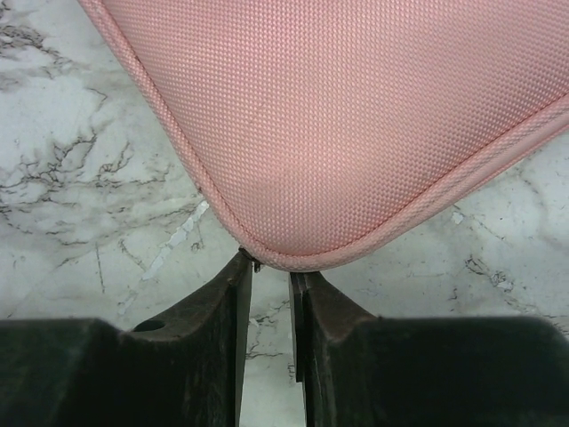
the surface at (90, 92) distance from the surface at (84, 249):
103 mm
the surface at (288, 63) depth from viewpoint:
108 mm
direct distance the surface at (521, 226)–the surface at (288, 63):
168 mm
